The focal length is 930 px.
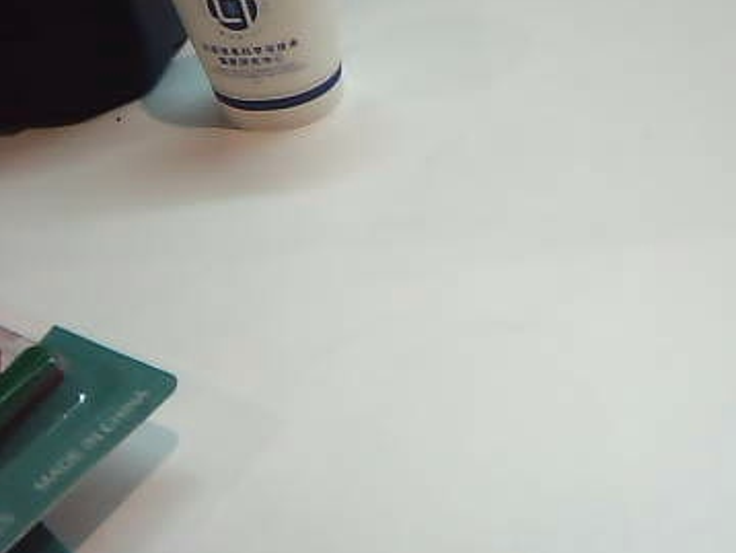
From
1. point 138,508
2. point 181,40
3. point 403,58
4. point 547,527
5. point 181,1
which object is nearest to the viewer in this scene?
point 547,527

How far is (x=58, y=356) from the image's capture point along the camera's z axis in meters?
0.263

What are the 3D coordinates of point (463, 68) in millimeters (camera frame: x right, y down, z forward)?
(42, -92, 409)

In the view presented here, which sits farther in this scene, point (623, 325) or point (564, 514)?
point (623, 325)

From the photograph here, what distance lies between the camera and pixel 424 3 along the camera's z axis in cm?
46.6

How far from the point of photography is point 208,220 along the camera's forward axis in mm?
352

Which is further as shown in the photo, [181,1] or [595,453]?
[181,1]

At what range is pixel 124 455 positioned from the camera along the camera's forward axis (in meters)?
0.272

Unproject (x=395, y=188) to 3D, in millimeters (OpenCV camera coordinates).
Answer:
(10, -33, 347)

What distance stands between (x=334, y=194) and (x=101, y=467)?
131 mm

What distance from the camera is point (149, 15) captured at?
42.4 cm

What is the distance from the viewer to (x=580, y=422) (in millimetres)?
249

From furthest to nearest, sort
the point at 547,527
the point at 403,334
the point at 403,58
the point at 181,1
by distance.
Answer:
the point at 403,58
the point at 181,1
the point at 403,334
the point at 547,527

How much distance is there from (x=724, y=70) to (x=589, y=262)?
0.133 m

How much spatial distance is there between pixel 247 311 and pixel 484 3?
0.749 ft

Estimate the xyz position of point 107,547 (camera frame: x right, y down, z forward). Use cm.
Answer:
(-6.5, 6.9, 24.9)

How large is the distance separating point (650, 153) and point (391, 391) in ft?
0.467

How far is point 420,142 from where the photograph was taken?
0.368m

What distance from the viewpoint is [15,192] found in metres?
0.389

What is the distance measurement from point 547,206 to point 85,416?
6.52 inches

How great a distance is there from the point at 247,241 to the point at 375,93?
0.344ft

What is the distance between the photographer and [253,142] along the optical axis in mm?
389

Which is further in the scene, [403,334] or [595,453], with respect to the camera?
[403,334]
